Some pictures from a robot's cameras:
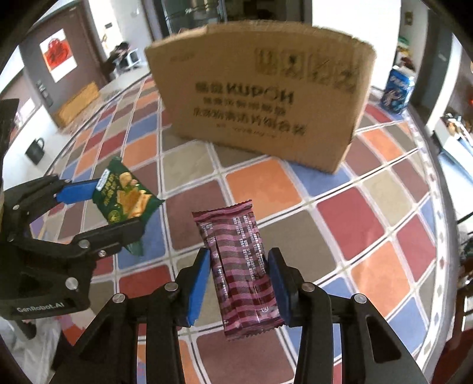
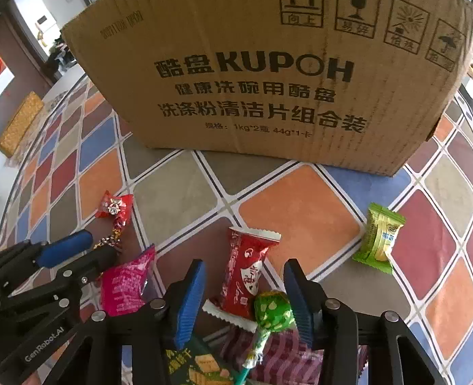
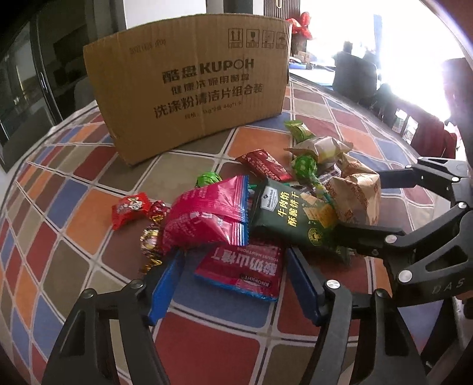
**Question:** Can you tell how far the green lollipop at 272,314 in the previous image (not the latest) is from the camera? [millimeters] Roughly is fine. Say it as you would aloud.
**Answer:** ninety-five millimetres

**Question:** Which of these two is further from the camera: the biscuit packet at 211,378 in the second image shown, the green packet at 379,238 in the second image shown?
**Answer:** the green packet

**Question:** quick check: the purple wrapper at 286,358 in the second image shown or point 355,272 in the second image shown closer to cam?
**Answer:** the purple wrapper at 286,358 in the second image shown

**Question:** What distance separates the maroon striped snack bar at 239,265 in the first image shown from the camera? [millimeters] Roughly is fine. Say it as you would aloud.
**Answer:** one hundred twelve millimetres

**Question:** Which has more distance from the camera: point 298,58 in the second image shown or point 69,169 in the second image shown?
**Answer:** point 69,169 in the second image shown

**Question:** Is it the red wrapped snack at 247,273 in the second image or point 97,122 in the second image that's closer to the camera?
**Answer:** the red wrapped snack at 247,273 in the second image

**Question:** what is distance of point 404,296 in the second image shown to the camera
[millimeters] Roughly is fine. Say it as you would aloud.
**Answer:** ninety-eight millimetres

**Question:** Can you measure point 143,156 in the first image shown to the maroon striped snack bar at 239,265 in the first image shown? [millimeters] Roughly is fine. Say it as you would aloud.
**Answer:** two hundred thirty-four millimetres

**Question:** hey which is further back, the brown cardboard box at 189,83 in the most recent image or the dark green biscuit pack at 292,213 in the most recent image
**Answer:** the brown cardboard box

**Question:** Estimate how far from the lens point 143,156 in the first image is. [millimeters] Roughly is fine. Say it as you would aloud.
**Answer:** two hundred fifty-two millimetres

